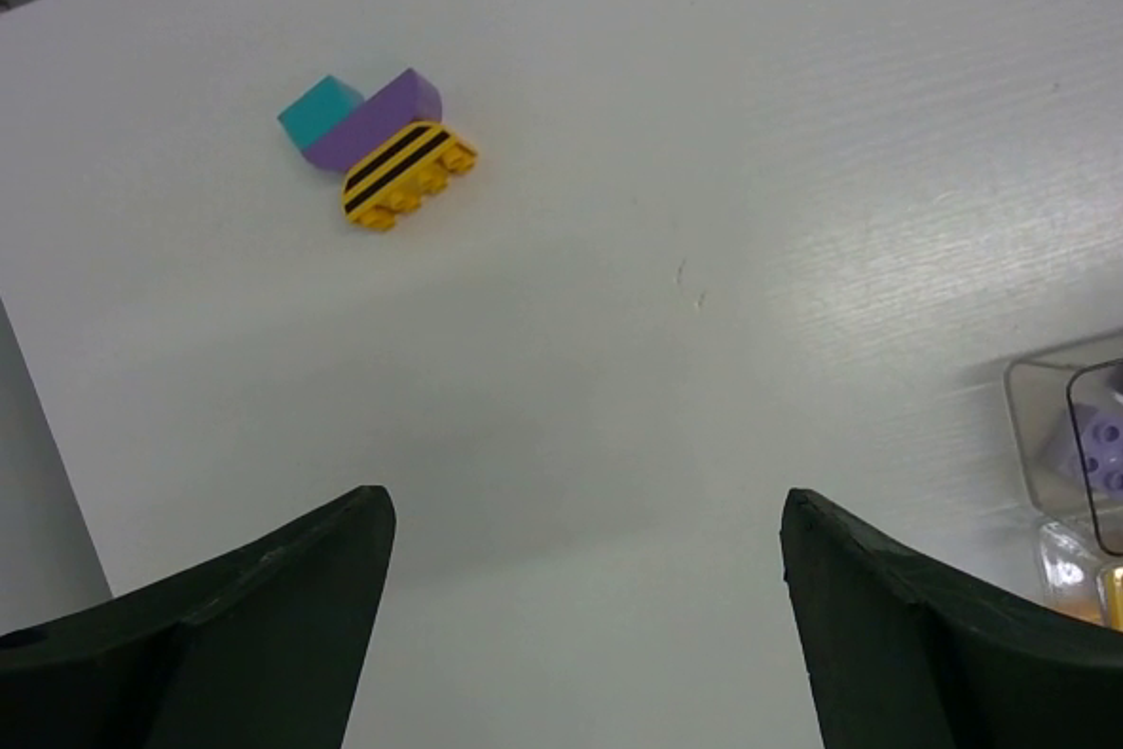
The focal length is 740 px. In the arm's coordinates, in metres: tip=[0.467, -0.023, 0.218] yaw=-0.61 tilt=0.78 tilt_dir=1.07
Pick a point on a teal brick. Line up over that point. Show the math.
Teal brick: pixel (331, 101)
Where the gripper would land: (649, 404)
Error right in the picture ≈ -0.137 m
Error up in the picture ≈ 0.136 m
Picture right, in the arm's axes = (cos(yaw), sin(yaw)) = (cos(-0.61), sin(-0.61)) = (0.820, -0.573)
Picture up, in the arm's axes = (-sin(yaw), cos(yaw)) = (0.573, 0.820)
Move = error right × picture right + error up × picture up = -0.137 × (0.820, -0.573) + 0.136 × (0.573, 0.820) = (-0.034, 0.190) m
Goal = tip + move = (0.467, -0.023) + (-0.034, 0.190) = (0.433, 0.167) m
Distance to move = √((-0.034)² + 0.190²) = 0.193 m
Lined up already (within 0.02 m)? 0.193 ≥ 0.02, so no
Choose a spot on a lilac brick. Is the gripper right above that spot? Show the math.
Lilac brick: pixel (410, 97)
Where the gripper would land: (649, 404)
Error right in the picture ≈ -0.100 m
Error up in the picture ≈ 0.136 m
Picture right, in the arm's axes = (cos(yaw), sin(yaw)) = (cos(-0.61), sin(-0.61)) = (0.820, -0.573)
Picture up, in the arm's axes = (-sin(yaw), cos(yaw)) = (0.573, 0.820)
Move = error right × picture right + error up × picture up = -0.100 × (0.820, -0.573) + 0.136 × (0.573, 0.820) = (-0.004, 0.169) m
Goal = tip + move = (0.467, -0.023) + (-0.004, 0.169) = (0.463, 0.146) m
Distance to move = √((-0.004)² + 0.169²) = 0.169 m
Lined up (within 0.02 m)? 0.169 ≥ 0.02, so no
